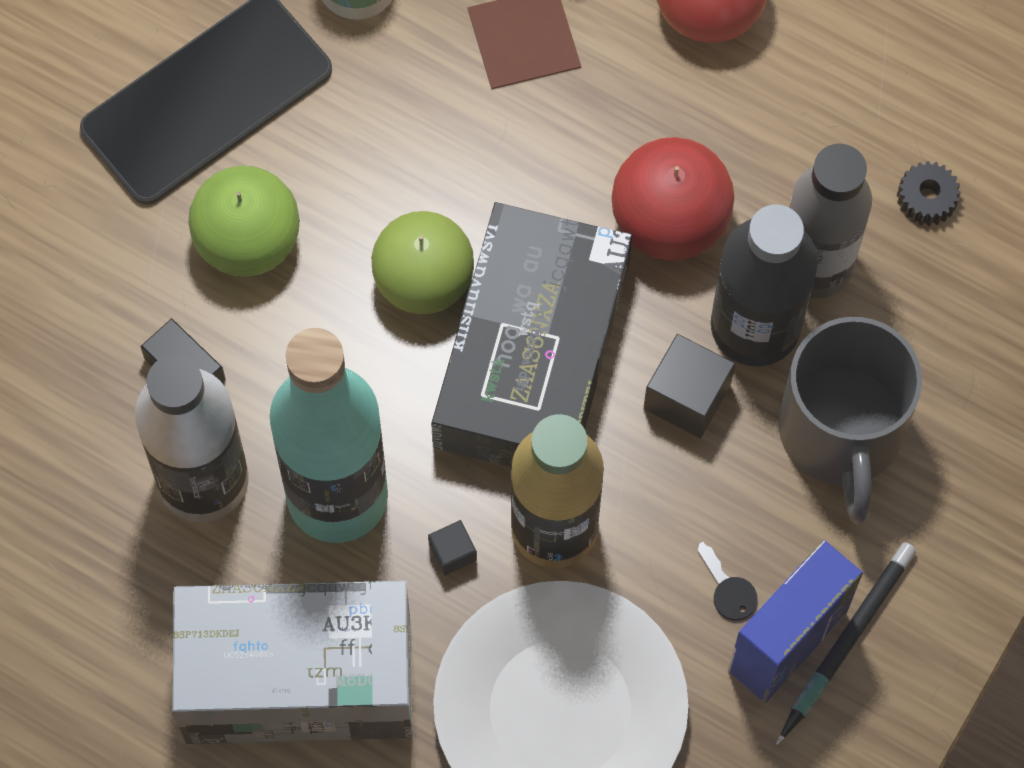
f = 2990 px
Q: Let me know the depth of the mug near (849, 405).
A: Maybe 1.78 m.
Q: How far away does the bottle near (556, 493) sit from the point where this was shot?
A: Its depth is about 1.64 m.
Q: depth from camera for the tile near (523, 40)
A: Approximately 1.86 m.
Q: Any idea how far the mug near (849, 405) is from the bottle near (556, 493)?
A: Roughly 0.23 m.
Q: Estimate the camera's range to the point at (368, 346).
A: It's about 1.79 m away.
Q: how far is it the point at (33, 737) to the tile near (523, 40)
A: It comes to 0.53 m.
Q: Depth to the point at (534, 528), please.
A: The point at (534, 528) sits about 1.69 m away.
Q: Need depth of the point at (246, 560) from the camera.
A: About 1.75 m.
